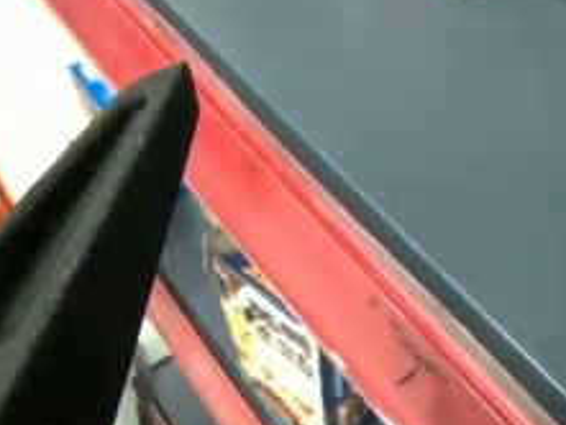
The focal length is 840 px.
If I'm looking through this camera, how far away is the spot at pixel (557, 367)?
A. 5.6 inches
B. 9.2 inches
B.
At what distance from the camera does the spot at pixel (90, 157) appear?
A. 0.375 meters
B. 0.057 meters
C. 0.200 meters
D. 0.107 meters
D.
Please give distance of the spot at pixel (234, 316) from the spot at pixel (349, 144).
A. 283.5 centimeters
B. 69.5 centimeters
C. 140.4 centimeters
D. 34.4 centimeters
D.
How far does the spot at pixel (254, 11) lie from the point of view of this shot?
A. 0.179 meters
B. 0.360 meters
B.
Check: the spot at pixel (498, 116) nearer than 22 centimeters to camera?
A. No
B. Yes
A.
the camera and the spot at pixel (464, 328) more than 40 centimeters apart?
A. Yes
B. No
B.
